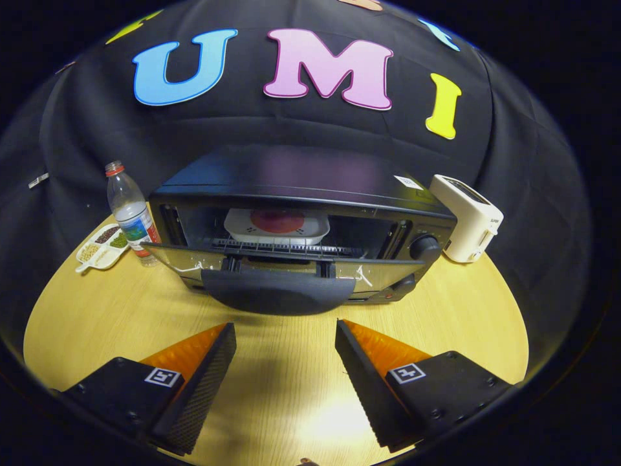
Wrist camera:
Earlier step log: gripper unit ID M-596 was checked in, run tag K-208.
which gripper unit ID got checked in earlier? M-596
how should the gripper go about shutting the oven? Push the door up from its outer edge by the dark handle, slowly, and keep the fingers clear of the gap as it closes.
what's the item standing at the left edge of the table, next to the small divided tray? It's a clear plastic bottle with a red cap and a blue label.
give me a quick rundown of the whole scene A black toaster oven with its door lowered sits on a light wooden table, with a whitish dish holding something red inside. A bottle and a divided tray are on the left, and a white boxy item is on the right. Behind it all is a dark cloth with colourful letters, and two gripper fingers reach in from the bottom.
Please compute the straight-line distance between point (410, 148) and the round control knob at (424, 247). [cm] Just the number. 60.2
